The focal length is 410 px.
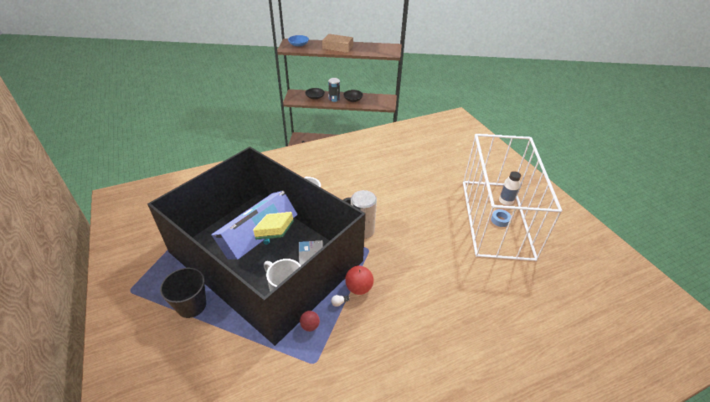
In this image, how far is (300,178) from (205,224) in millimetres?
302

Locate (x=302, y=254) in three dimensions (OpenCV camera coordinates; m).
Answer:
(-0.129, 0.131, 1.009)

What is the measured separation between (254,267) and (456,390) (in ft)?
1.77

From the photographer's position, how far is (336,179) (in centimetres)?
127.7

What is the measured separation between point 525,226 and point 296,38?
1668 mm

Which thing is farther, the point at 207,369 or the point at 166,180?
the point at 166,180

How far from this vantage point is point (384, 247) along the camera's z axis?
1075mm

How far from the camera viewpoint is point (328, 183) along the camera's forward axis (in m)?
1.26

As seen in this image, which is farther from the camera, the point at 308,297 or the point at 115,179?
the point at 115,179

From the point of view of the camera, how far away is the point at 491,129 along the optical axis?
9.170 feet

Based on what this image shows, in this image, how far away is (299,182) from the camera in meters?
1.03

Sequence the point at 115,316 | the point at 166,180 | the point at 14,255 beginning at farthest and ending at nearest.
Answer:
the point at 166,180
the point at 115,316
the point at 14,255

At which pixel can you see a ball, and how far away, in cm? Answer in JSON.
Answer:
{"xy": [309, 321], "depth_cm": 86.7}

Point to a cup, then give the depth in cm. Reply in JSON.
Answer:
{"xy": [183, 290], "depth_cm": 93.6}

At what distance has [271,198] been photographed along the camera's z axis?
102.4 cm

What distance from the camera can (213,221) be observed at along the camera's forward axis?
1121 millimetres

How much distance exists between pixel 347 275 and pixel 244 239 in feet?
0.83

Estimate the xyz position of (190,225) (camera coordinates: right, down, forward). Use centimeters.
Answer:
(-42.7, 6.4, 106.1)

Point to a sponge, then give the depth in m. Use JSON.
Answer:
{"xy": [273, 225], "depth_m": 0.906}

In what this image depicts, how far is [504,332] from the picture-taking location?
900 millimetres
